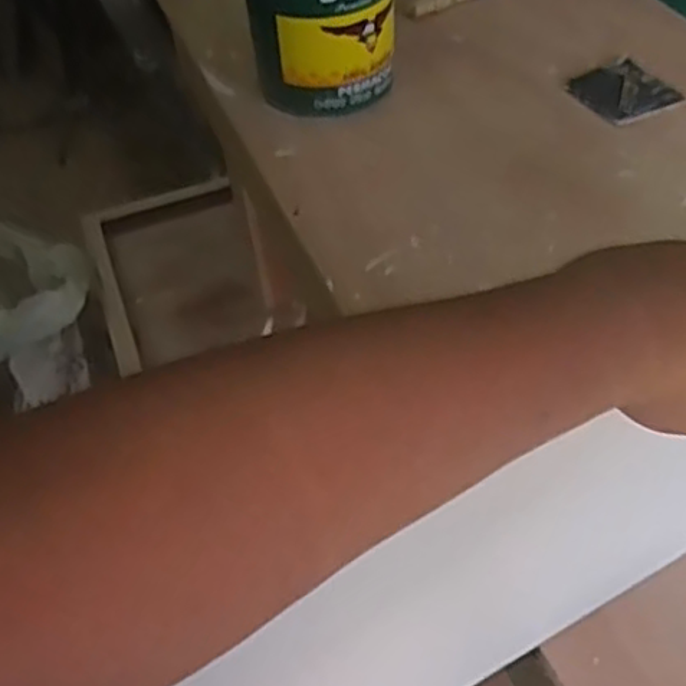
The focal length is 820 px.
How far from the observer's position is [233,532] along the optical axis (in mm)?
210

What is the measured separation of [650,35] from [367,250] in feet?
1.66

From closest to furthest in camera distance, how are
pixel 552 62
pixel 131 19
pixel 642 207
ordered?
pixel 642 207 → pixel 552 62 → pixel 131 19

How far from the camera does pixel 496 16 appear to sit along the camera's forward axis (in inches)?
40.83

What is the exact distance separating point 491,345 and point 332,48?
26.86 inches

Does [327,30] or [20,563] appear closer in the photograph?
[20,563]

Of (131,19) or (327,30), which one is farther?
(131,19)

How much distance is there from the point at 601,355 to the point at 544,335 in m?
0.03

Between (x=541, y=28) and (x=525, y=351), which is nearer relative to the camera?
(x=525, y=351)

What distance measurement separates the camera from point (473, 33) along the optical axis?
1012 mm

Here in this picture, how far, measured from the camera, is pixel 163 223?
162.9cm

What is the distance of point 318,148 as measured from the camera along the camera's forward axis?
2.878 feet

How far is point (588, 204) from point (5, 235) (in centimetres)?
110.6

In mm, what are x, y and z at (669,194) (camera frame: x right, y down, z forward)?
(327, -148, 797)

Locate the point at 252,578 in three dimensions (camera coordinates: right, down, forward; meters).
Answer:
(-0.024, 0.062, 0.221)

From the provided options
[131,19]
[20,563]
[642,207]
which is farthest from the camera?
[131,19]

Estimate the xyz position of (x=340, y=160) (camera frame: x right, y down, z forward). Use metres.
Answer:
(-0.003, -0.196, 0.866)

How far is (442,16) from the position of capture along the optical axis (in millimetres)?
1041

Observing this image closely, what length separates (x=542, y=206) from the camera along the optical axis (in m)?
0.80

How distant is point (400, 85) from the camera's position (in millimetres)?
952

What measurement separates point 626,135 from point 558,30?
0.22 metres

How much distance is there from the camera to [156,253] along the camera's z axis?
5.312 feet

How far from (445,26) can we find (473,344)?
0.88 metres
